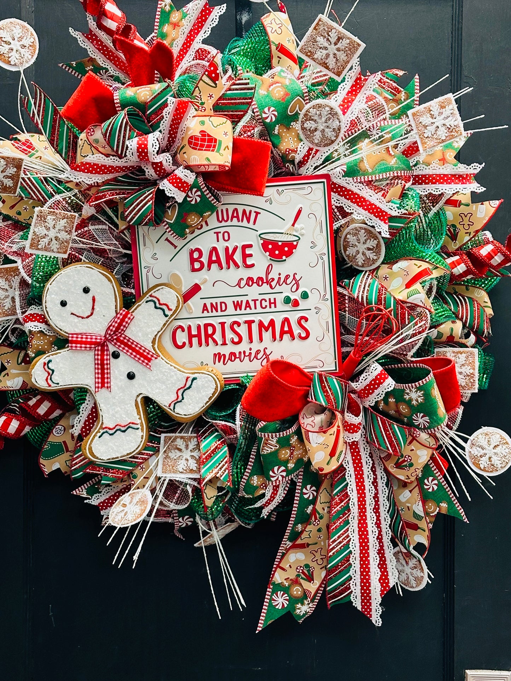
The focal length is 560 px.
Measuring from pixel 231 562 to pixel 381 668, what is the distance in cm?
36

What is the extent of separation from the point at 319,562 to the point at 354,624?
22 centimetres

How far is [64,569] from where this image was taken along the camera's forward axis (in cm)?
106

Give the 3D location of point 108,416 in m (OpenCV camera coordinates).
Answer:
(-0.24, 0.12, 0.89)

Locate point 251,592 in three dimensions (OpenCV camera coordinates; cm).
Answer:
(-1, 48, 106)

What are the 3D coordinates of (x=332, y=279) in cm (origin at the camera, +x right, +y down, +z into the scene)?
(13, -10, 91)

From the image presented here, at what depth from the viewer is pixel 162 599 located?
106 centimetres

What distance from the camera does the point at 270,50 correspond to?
0.93 meters

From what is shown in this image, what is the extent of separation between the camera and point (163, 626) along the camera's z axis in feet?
3.48

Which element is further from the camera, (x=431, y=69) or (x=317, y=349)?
(x=431, y=69)

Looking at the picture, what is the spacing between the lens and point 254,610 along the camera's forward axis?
1062mm

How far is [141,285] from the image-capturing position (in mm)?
895

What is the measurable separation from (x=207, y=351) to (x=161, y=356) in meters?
0.08

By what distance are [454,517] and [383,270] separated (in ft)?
1.73

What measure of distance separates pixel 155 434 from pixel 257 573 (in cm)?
36

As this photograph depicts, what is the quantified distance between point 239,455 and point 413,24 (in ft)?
2.93

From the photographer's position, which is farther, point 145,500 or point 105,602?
point 105,602

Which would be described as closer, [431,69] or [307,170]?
[307,170]

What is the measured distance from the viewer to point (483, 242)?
105 cm

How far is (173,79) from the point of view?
853 mm

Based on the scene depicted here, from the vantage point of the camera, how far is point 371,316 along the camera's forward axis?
896mm
